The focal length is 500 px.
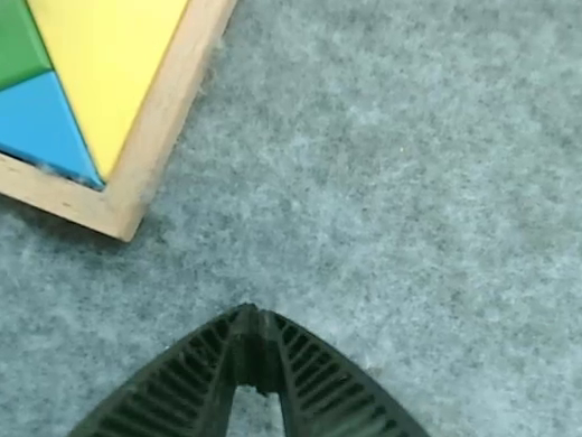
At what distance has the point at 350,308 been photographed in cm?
13.7

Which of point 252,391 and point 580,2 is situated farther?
point 580,2

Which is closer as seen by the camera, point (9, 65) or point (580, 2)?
point (9, 65)

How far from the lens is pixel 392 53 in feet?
0.487

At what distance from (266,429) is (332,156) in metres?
0.075

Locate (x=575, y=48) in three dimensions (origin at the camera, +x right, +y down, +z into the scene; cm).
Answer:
(8.5, -5.1, 15.2)

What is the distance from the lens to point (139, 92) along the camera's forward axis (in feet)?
0.439

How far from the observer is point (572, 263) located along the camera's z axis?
14.1cm

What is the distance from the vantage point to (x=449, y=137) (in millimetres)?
145

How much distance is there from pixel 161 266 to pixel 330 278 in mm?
46

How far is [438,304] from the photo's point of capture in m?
0.138

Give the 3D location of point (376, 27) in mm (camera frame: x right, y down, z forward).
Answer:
(25, -56, 149)

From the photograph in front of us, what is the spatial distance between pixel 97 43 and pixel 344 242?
85mm

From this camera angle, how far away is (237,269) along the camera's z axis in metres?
0.136

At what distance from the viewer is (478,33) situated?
0.151m

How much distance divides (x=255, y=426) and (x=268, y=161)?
0.231 ft

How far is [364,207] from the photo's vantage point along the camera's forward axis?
141 mm

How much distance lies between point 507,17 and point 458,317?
9.0cm

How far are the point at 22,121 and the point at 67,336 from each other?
0.057 meters

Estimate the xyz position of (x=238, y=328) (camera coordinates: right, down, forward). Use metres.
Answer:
(-0.012, 0.025, 0.112)
